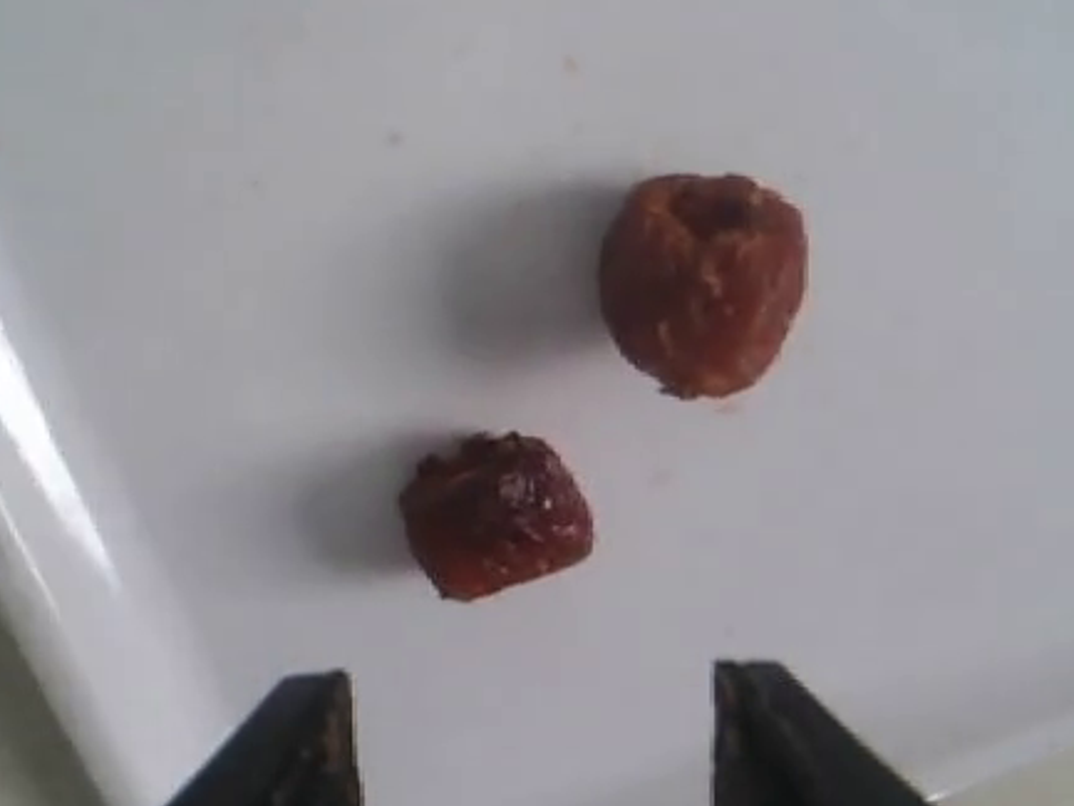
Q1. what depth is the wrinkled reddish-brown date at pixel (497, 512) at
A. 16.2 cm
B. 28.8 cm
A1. A.

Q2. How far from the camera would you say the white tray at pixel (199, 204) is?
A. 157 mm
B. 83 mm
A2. A.

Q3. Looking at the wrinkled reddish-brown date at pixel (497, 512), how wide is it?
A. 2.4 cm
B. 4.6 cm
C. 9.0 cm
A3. A.

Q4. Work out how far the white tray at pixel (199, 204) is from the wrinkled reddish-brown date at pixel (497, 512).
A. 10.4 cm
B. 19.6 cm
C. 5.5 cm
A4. C.

